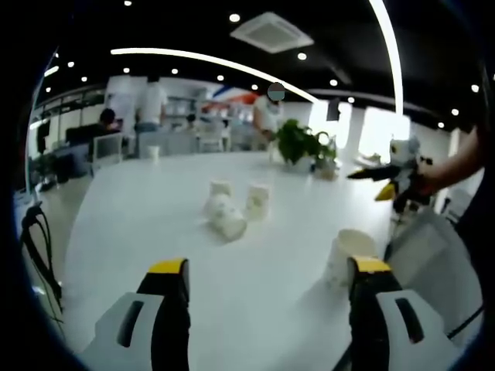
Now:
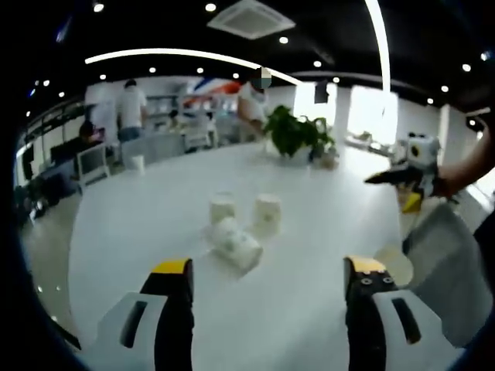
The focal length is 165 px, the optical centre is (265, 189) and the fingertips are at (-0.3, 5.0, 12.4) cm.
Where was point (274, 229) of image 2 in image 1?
[265, 214]
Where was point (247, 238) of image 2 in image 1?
[235, 210]
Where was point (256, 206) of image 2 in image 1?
[249, 192]
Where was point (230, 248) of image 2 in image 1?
[219, 216]
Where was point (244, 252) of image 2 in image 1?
[231, 221]
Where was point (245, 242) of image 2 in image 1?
[232, 213]
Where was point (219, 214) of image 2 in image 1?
[216, 191]
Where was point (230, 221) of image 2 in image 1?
[224, 197]
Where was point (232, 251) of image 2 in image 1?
[220, 218]
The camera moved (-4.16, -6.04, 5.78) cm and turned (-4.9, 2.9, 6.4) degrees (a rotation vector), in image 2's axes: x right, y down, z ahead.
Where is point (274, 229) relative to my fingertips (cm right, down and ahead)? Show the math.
Match in image 1: (265, 214)
Lens distortion: small
Without the rotation = (265, 214) rotated by (4.9, -2.9, -6.4) degrees = (259, 200)
Shift in y = 200 - 229 = -29 px
Pixels from centre = 200 - 189 = 11 px
Depth = (focal length * move down - pixels from centre * move ahead) / shift = (165 * (-6.04) - 11 * 5.78) / (-29) = (-996.6 - 63.58) / (-29) = -1060.18 / (-29) = 36.6 cm
Right of the camera = (x - centre x) * depth / focal length = (274 - 265) * 36.6 / 165 = 2.0 cm
Down from the camera = (y - centre y) * depth / focal length = (229 - 189) * 36.6 / 165 = 8.9 cm
From the fingertips = (right, down, depth) - fingertips = (2.0, 8.9, 36.6) - (-0.3, 5.0, 12.4) = (2.3, 3.9, 24.2) cm
Would the fingertips close on that exact spot? no
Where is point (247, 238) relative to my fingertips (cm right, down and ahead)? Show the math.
Match in image 1: (235, 210)
Lens distortion: small
Without the rotation = (235, 210) rotated by (4.9, -2.9, -6.4) degrees = (228, 200)
Shift in y = 200 - 238 = -38 px
Pixels from centre = 200 - 189 = 11 px
Depth = (focal length * move down - pixels from centre * move ahead) / shift = (165 * (-6.04) - 11 * 5.78) / (-38) = (-996.6 - 63.58) / (-38) = -1060.18 / (-38) = 27.9 cm
Right of the camera ≈ -3.3 cm
Down from the camera ≈ 8.5 cm
From the fingertips = (right, down, depth) - fingertips = (-3.3, 8.5, 27.9) - (-0.3, 5.0, 12.4) = (-3.0, 3.5, 15.5) cm
Would the fingertips close on that exact spot? no
